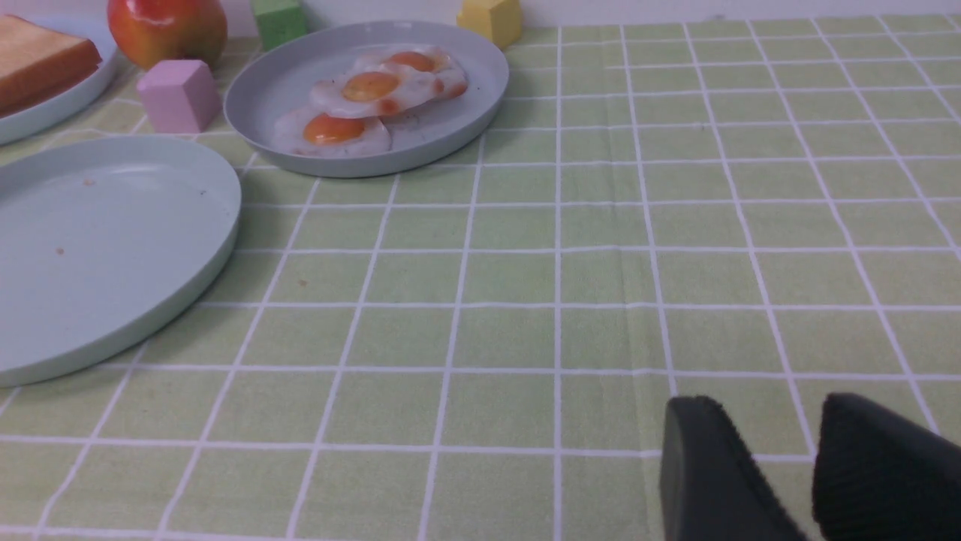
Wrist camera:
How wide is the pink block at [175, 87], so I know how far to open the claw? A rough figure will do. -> Approximately 0.05 m.
